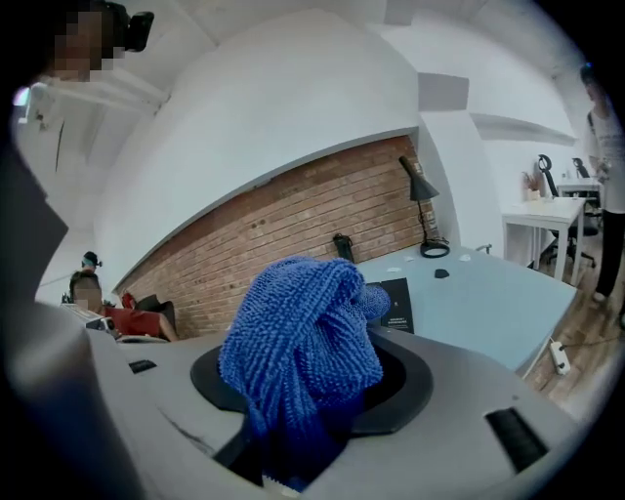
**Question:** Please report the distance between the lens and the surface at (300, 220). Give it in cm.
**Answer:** 88.5cm

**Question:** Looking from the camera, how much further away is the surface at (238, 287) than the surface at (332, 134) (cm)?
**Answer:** 39.6cm

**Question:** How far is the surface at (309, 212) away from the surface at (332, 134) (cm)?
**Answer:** 44.7cm

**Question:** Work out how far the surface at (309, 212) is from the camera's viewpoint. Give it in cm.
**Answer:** 87.1cm

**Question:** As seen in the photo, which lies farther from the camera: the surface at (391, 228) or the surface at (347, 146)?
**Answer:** the surface at (391, 228)

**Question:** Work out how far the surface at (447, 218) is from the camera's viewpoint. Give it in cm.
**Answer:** 66.1cm

